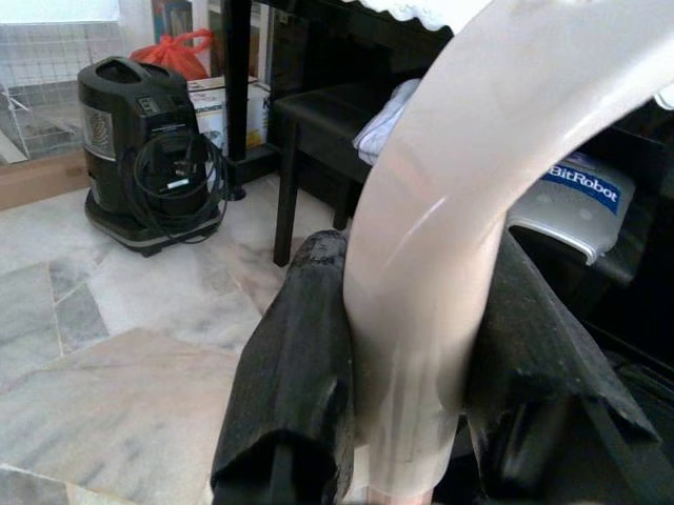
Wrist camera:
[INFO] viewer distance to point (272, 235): 48.4 inches
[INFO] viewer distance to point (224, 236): 46.8 inches
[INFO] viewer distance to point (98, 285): 38.3 inches
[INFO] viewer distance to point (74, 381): 31.4 inches
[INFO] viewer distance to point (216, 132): 51.0 inches
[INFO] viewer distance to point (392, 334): 2.5 inches
